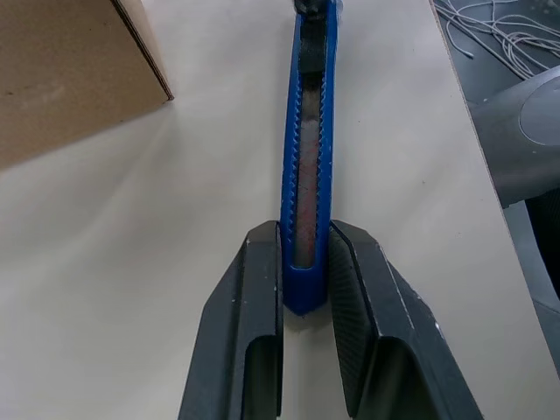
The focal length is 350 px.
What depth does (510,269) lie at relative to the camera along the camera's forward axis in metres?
0.10

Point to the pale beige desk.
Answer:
(158, 263)

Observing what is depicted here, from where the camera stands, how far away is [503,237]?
10.5cm

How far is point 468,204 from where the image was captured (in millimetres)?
111

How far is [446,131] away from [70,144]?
0.14m

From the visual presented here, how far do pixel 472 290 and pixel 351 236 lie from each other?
0.155 feet

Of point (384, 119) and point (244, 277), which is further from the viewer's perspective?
point (384, 119)

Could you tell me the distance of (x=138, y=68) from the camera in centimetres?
10.9

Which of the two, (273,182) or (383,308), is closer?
(383,308)

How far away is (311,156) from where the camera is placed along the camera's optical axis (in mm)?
104

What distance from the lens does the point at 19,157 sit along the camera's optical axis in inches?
4.95

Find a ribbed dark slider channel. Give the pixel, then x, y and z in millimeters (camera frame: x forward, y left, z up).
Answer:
[308,167], at (102, -8, 13)

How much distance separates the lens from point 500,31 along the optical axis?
0.99 meters

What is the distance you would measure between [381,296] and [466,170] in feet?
0.24

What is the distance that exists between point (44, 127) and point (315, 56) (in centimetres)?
9.6

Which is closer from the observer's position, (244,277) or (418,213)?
(244,277)

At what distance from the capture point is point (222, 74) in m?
0.14

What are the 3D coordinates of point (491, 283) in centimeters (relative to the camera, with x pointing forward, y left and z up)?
(10.0, -6.2, -2.1)

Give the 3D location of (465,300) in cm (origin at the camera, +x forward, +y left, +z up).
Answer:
(9.9, -5.4, -2.6)
